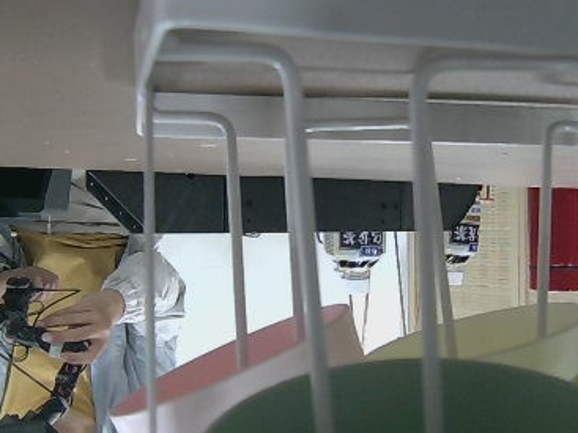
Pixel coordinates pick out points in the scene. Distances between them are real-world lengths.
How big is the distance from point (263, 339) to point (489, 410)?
115 millimetres

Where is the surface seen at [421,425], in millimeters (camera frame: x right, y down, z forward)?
(27, 42, 146)

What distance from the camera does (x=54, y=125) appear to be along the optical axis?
30.6 centimetres

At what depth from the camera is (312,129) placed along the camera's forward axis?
21.7cm

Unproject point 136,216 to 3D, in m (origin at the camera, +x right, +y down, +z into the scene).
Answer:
(-0.112, 0.000, 0.549)

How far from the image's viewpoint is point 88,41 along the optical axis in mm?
173

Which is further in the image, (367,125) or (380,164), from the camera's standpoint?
(380,164)

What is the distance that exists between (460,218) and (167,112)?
1.855 feet

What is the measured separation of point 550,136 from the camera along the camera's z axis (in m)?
0.23

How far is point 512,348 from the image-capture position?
198 millimetres

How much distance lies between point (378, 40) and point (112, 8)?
2.40 inches

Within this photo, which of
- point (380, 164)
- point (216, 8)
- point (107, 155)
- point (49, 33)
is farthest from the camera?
point (380, 164)

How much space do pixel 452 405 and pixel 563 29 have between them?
0.248 feet

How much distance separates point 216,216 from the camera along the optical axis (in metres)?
0.58

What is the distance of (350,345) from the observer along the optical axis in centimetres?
20.6

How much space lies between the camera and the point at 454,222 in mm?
730

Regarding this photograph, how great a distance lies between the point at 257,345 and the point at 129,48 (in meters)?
0.11

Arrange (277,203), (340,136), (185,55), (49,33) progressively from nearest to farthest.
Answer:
(185,55) → (49,33) → (340,136) → (277,203)

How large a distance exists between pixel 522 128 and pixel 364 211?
40.0cm

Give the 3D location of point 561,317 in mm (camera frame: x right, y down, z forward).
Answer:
(87, 32, 228)

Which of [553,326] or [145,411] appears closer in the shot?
[145,411]

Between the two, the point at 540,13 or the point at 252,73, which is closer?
the point at 540,13

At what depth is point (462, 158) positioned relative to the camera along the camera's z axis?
448 millimetres
